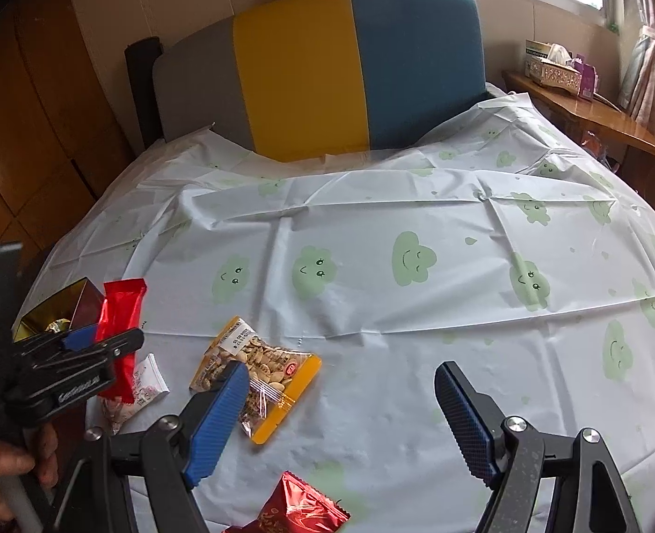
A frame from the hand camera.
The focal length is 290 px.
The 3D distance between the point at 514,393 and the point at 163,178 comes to 0.678 m.
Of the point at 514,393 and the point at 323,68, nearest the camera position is the point at 514,393.
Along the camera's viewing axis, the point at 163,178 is 0.531 m out.
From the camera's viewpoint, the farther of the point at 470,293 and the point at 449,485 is the point at 470,293.
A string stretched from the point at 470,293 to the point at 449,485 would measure 0.165 m.
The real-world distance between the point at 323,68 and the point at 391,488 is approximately 0.917 m.
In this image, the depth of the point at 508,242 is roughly 0.265 m.
